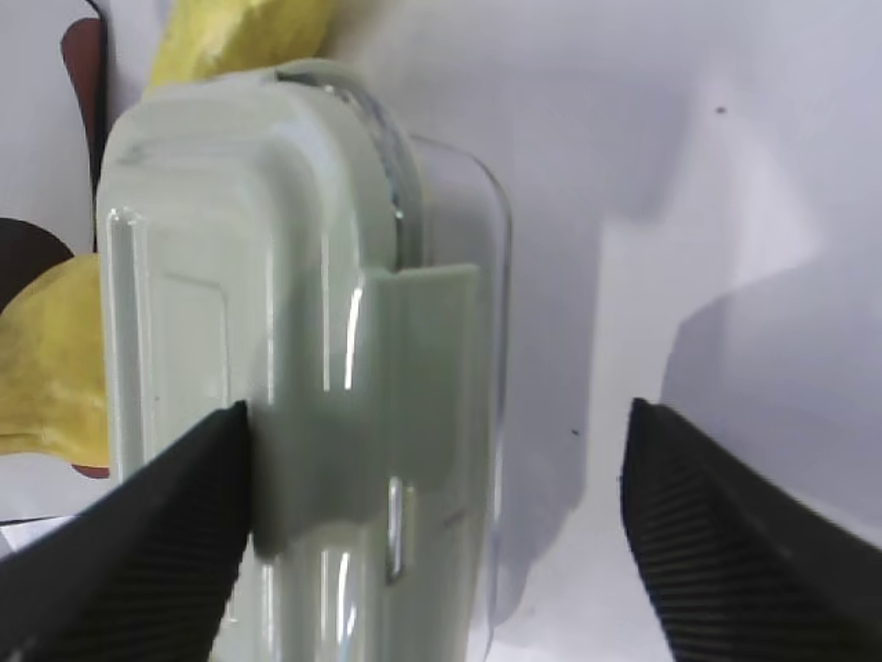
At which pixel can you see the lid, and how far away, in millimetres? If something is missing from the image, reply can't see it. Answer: (276, 345), 104 mm
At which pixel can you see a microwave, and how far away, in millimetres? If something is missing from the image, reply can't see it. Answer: can't see it
